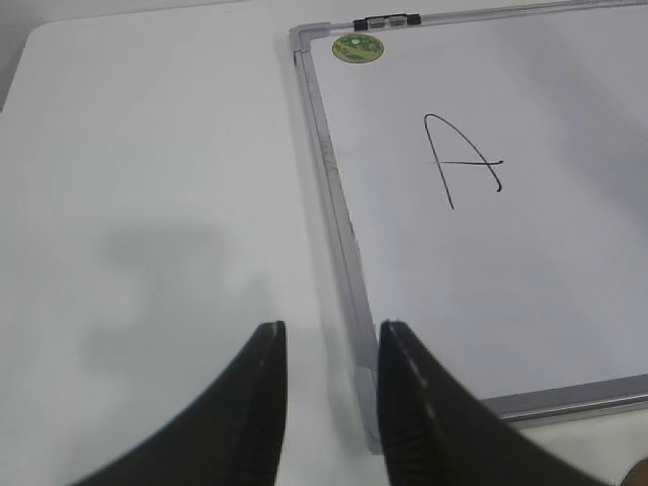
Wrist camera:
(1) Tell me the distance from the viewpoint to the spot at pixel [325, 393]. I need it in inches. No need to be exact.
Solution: 12 inches
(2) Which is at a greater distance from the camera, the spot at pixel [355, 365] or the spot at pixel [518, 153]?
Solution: the spot at pixel [518, 153]
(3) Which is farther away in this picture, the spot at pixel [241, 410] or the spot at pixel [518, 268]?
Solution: the spot at pixel [518, 268]
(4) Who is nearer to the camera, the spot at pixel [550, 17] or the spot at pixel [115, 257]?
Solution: the spot at pixel [115, 257]
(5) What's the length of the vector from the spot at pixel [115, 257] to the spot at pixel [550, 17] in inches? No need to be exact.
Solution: 21 inches
